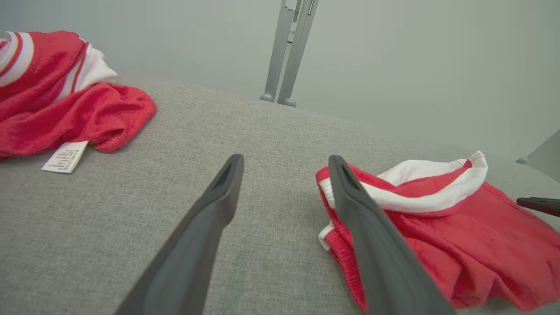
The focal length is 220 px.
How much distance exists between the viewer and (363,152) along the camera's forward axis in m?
0.290

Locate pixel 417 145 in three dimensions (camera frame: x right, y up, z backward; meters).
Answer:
(0.229, 0.008, -0.352)

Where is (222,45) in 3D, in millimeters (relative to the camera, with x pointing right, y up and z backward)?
(-150, 274, -553)

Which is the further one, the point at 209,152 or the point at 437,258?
the point at 209,152

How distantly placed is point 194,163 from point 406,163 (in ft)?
0.788

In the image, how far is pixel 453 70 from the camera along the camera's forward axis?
58.2 centimetres

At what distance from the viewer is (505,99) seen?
0.629 m

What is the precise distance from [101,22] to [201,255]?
711 millimetres

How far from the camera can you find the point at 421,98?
64.0cm

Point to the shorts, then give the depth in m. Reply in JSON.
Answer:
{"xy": [459, 228], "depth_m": 0.183}

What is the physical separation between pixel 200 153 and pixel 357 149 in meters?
0.202

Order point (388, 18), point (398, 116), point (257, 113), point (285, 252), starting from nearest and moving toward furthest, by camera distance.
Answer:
1. point (285, 252)
2. point (257, 113)
3. point (388, 18)
4. point (398, 116)

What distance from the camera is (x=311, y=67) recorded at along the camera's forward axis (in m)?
0.595

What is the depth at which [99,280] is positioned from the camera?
0.126 m

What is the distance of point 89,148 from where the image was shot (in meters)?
0.196

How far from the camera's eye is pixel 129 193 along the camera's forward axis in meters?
0.172

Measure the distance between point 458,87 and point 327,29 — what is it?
432mm

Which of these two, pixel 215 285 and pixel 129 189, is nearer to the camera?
pixel 215 285
